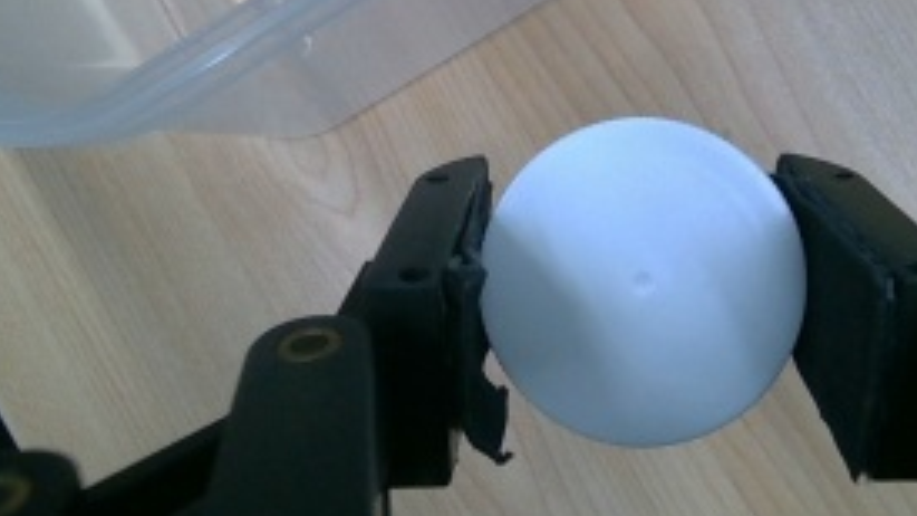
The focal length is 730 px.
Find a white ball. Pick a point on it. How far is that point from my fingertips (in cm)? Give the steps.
Where the fingertips would meet: pixel (628, 217), depth ≈ 11.2 cm
White ball: pixel (644, 252), depth ≈ 8.8 cm
Ahead = object depth - fingertip depth = 8.8 - 11.2 = -2.4 cm
Right of the fingertips ≈ 0.0 cm
Down from the fingertips ≈ 0.3 cm
Straight-line distance = √(ahead² + right² + down²) = √((-2.4)² + 0.0² + 0.3²) = 2.4 cm
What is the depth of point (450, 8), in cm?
16.6
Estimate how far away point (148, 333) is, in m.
0.208
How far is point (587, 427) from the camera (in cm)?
8.7
